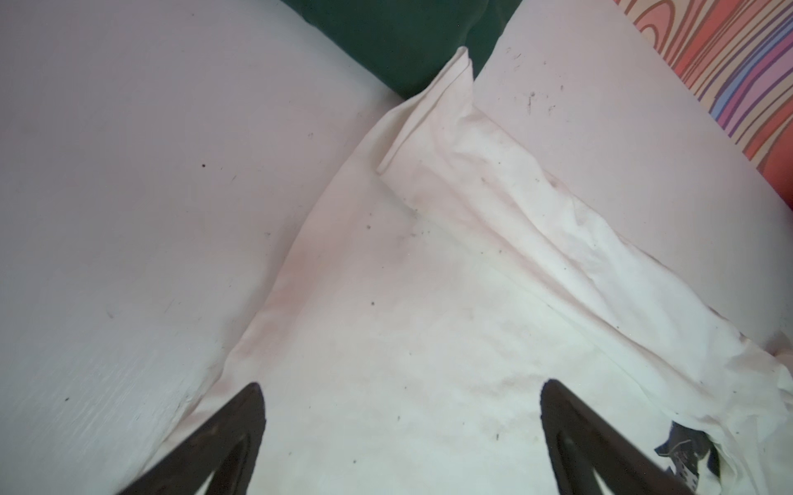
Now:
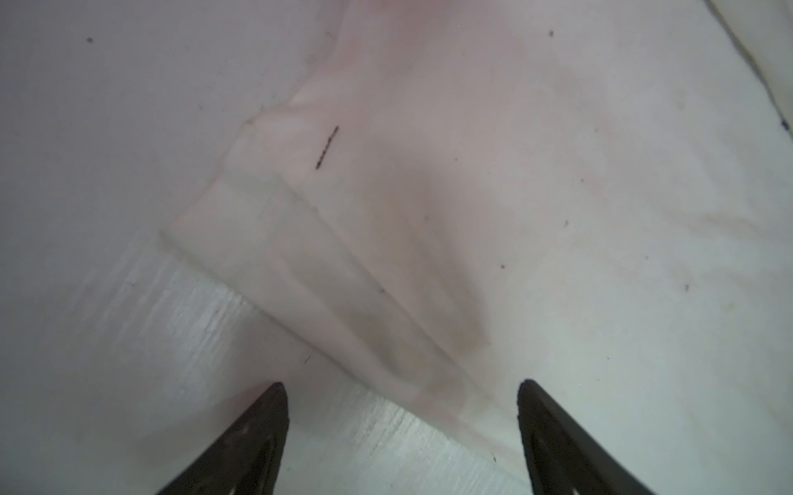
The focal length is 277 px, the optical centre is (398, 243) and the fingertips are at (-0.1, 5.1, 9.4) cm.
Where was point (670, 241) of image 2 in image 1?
[479, 407]
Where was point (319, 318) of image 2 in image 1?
out of view
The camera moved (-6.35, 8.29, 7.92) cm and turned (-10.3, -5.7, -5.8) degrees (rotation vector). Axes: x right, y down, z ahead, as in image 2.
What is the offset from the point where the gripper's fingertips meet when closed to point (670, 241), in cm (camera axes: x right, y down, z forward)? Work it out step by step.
Same point in image 1: (479, 407)
Lens distortion: small
With the camera's turn undone = (479, 407) rotated by (10.3, 5.7, 5.8) degrees = (488, 357)
Disparity in x = 488 − 670 = -182 px
Pixels from centre = 488 − 398 = 90 px
Depth = (focal length × move right − pixels from centre × move ahead) / disparity = (277 × (-6.35) − 90 × 7.92) / (-182) = (-1758.95 − 712.8) / (-182) = -2471.75 / (-182) = 13.6 cm
Right of the camera = (x − centre x) × depth / focal length = (670 − 398) × 13.6 / 277 = 13.4 cm
Down from the camera = (y − centre y) × depth / focal length = (241 − 243) × 13.6 / 277 = -0.1 cm
Offset = (right, down, depth) − fingertips = (13.4, -0.1, 13.6) − (-0.1, 5.1, 9.4) = (13.5, -5.2, 4.2) cm
If I closed now, would that point be between the fingertips? no
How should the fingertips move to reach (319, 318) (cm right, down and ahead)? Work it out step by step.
Same point in image 1: out of view, so can't triangulate
Estimated depth ≈ 10.0 cm
Right of the camera ≈ -2.8 cm
Down from the camera ≈ 2.5 cm
Offset = (right, down, depth) − fingertips = (-2.8, 2.5, 10.0) − (-0.1, 5.1, 9.4) = (-2.7, -2.6, 0.6) cm
If I closed now, would that point be between the fingertips? no
